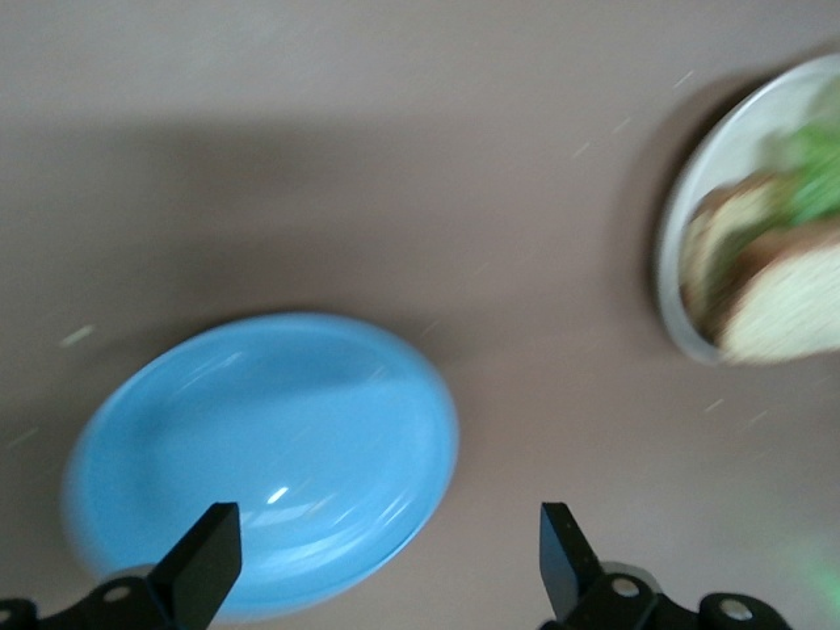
Is the sandwich at (773, 289) on the left or right of the gripper as seen in the photo? Answer: right
Going by the picture from the wrist, should the gripper shift up or shift down to point at the sandwich at (773, 289)? Answer: up
Along the line the hand is pointing, how far ahead of the fingertips does the blue plate at (261, 446) lie? Measure in inches. Answer: 5.1
From the tips of the fingers, how far forward along the approach axis is the sandwich at (773, 289)? Measure in inches. Answer: 7.3
